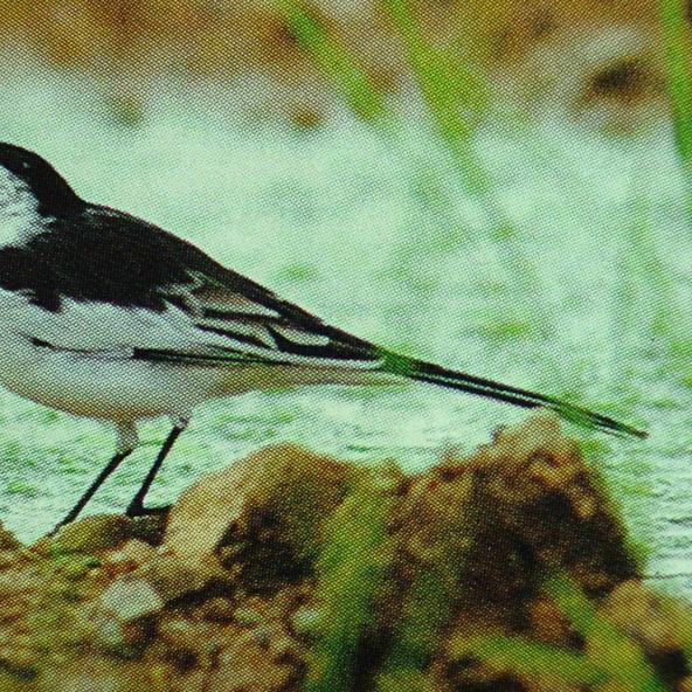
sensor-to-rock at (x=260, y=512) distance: 0.60 meters
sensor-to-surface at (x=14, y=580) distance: 0.60 meters
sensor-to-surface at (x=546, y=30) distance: 0.77 meters
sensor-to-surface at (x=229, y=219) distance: 0.75 meters
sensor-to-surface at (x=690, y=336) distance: 0.71 meters
